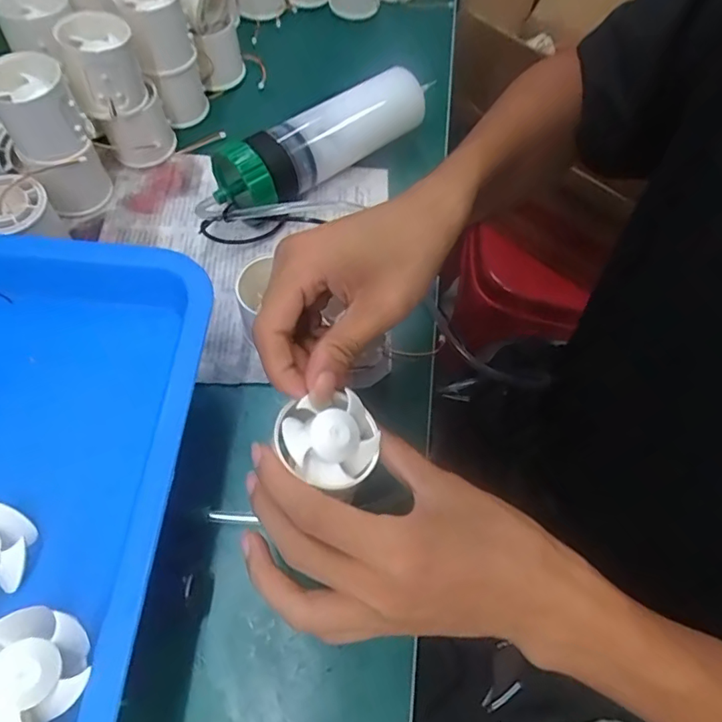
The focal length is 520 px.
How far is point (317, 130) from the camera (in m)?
0.41
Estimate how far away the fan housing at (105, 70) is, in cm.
38.6
